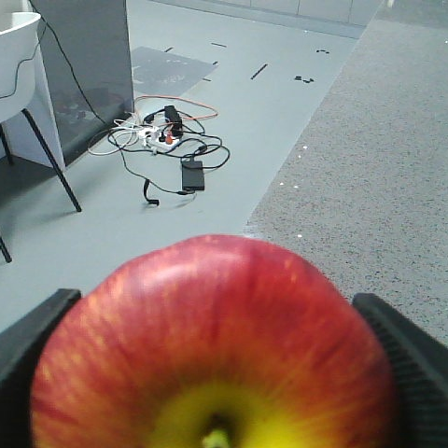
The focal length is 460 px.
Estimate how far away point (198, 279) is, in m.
0.09
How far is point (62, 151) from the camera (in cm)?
214.2
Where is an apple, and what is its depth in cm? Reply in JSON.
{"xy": [217, 341], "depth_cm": 8.5}
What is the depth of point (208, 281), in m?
0.09
